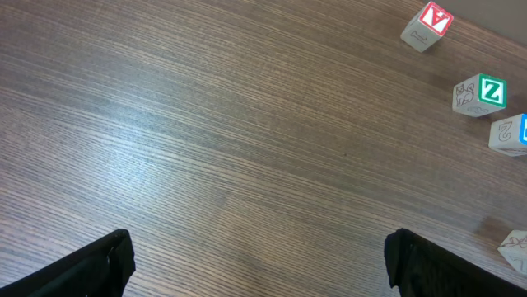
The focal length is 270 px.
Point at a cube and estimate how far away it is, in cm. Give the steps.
Pixel: (425, 30)
Endpoints: (414, 17), (441, 37)
Size in pixels = sqrt((441 - 414)^2 + (37 - 17)^2) = 34 px
True size: about 3.4 cm
Depth = focal length * true size / size in pixels = 270 * 3.4 / 34 = 27.0 cm
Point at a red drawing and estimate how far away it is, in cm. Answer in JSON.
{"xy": [436, 17], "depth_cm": 26.6}
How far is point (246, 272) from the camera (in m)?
0.225
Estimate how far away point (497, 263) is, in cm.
25.4
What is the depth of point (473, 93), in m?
0.258
